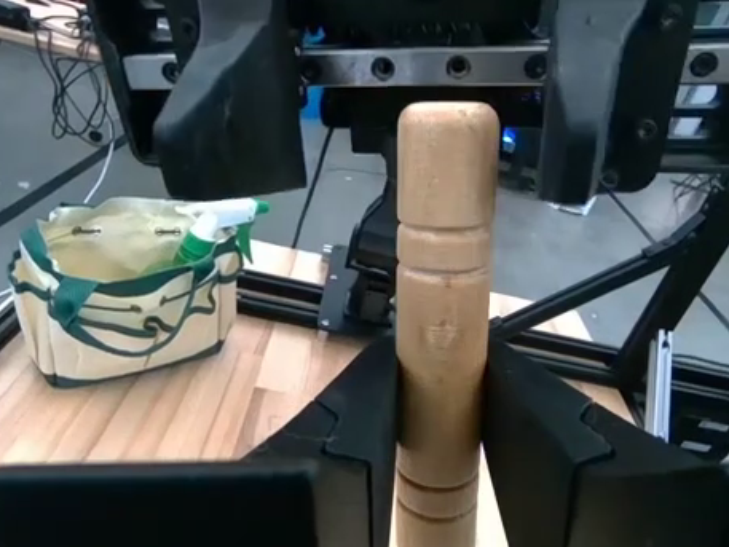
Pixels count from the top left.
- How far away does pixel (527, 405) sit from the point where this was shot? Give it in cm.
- about 7.2 cm
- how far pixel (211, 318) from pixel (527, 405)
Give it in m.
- about 0.479 m
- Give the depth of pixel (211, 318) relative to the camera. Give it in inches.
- about 20.4 in
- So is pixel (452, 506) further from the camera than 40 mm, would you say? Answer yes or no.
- yes
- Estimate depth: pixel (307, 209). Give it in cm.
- about 294.1 cm
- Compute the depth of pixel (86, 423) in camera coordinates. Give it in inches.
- about 18.8 in
